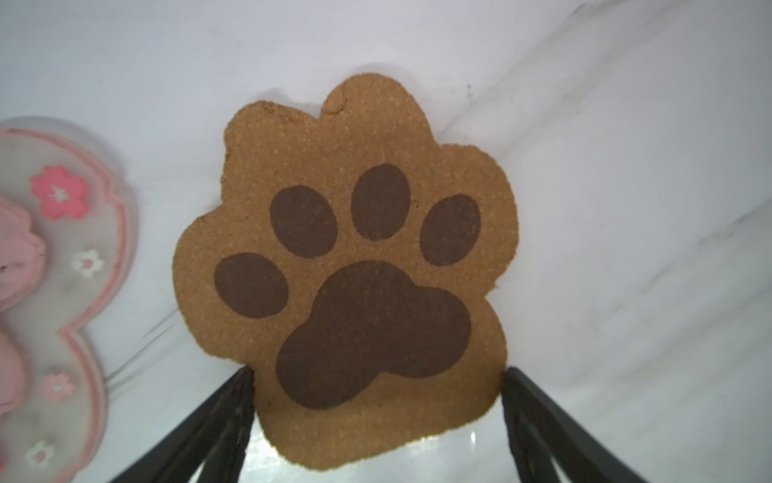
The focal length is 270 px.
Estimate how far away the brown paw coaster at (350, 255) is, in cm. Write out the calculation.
True span ≈ 11.5 cm
Opposite edges: (184, 317), (516, 219)
Span in pixels = √((516 - 184)² + (317 - 219)²) = 346 px
Depth = focal length × true span / span in pixels = 270 × 11.5 / 346 = 9.0 cm
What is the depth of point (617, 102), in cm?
10.3
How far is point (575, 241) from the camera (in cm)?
10.4
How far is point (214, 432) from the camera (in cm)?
7.2
